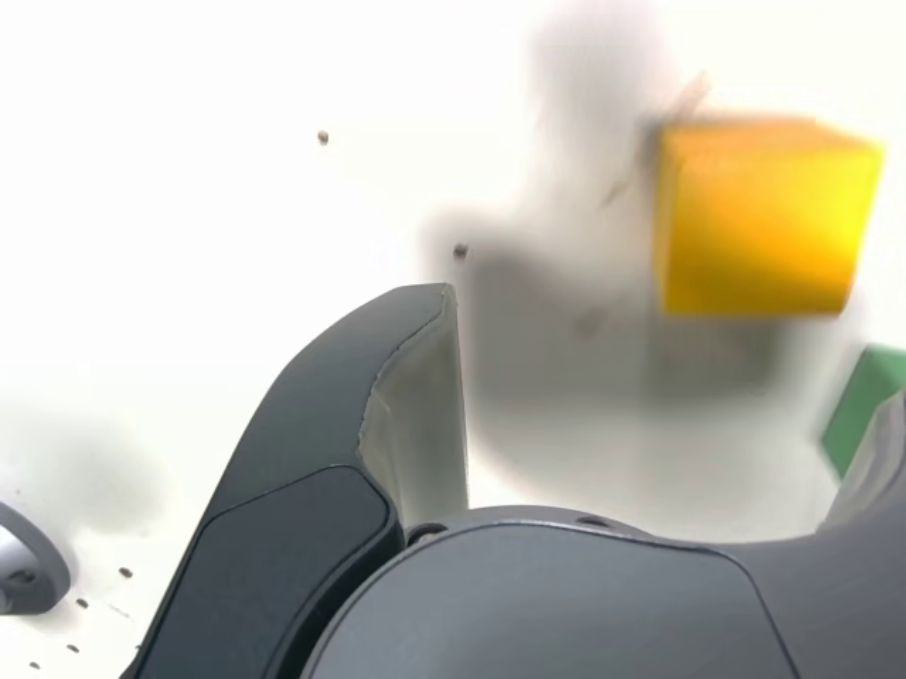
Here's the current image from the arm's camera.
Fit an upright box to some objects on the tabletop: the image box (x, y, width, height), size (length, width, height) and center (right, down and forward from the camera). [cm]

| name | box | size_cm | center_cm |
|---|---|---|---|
| yellow cube | [653, 120, 230, 195] | [4.2, 3.9, 4.0] | [7.4, -3.3, 14.2] |

